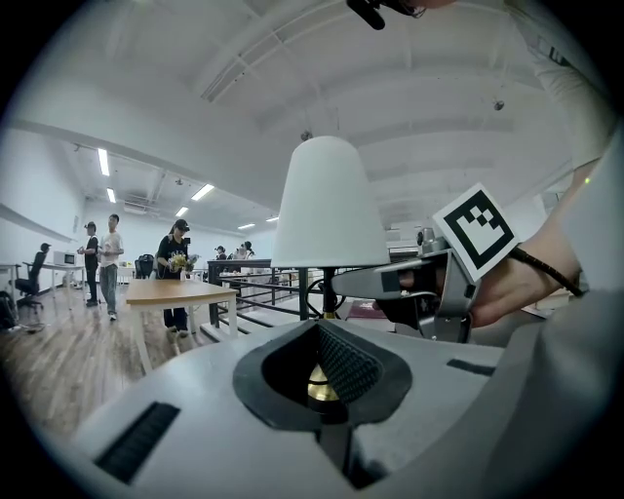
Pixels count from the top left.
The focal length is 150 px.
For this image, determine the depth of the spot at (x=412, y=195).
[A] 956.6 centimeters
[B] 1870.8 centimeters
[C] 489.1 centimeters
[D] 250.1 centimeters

C

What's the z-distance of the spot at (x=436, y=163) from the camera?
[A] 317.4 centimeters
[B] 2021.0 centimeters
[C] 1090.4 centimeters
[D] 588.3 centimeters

A

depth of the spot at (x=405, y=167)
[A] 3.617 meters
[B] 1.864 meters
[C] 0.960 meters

A

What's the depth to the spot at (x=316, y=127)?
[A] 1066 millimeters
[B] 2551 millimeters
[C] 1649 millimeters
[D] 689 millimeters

B

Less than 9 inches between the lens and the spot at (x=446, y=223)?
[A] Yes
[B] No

A

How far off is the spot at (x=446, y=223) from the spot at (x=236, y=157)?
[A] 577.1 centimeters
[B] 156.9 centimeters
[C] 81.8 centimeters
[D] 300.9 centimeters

D

